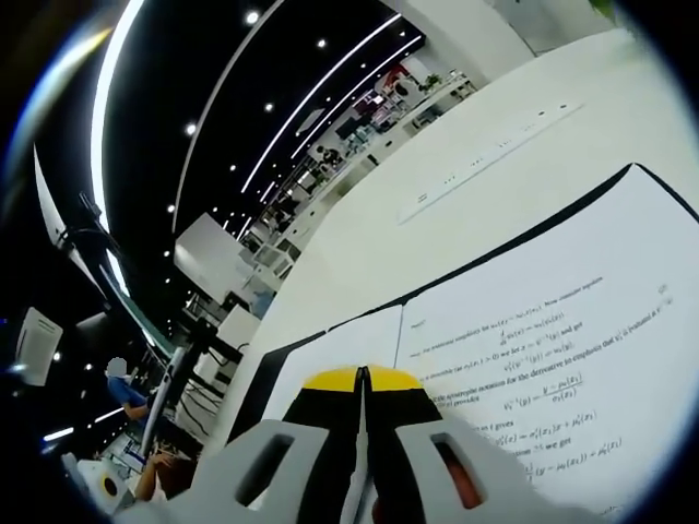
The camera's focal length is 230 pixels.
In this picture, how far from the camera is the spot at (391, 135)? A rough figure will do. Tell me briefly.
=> About 185 cm from the camera.
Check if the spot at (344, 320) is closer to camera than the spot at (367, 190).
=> Yes.
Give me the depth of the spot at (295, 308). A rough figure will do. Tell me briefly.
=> 41 cm from the camera.
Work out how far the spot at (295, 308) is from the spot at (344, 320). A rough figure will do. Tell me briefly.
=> Close to 20 cm.
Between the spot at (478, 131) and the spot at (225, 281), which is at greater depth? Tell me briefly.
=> The spot at (225, 281) is more distant.
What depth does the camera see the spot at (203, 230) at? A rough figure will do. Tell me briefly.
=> 397 cm, roughly.
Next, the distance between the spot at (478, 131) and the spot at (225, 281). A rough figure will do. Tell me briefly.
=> Roughly 452 cm in a straight line.
